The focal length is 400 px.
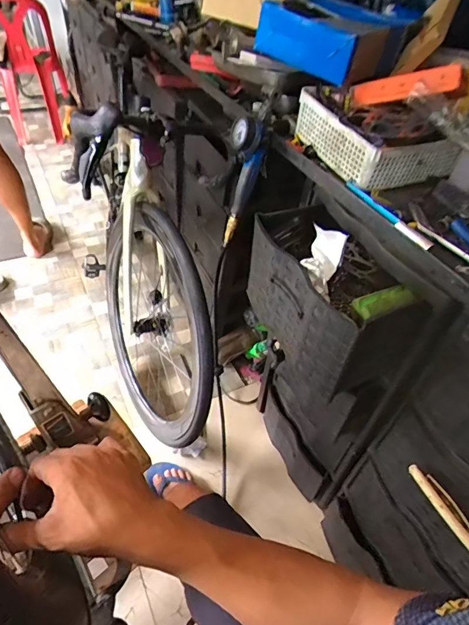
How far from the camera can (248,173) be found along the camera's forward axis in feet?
2.62

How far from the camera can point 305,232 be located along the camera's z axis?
716 millimetres

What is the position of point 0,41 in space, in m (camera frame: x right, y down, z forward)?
(-1.178, -1.367, 2.039)

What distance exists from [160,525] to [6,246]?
5.567 feet

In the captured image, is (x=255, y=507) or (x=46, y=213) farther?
(x=46, y=213)

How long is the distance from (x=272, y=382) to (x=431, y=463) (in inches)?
19.71

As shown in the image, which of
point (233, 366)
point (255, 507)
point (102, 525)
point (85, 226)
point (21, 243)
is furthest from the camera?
point (85, 226)

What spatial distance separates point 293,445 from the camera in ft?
3.38

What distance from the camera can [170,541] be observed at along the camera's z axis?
0.34m

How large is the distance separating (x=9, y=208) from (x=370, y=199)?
4.533ft

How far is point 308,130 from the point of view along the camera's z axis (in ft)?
2.42

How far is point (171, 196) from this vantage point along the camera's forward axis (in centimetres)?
136.8

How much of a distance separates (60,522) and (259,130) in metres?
0.68

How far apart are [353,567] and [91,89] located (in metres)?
2.39

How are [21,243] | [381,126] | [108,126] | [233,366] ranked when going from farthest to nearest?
1. [21,243]
2. [233,366]
3. [108,126]
4. [381,126]

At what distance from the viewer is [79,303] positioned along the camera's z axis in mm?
1498

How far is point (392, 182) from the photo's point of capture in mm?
689

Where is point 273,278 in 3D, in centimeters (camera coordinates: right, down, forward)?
(6.6, -5.6, 66.8)

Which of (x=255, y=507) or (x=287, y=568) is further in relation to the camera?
(x=255, y=507)

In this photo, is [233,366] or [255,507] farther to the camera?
[233,366]

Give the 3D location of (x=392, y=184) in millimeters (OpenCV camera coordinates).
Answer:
(272, -219, 694)

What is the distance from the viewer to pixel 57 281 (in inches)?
62.67
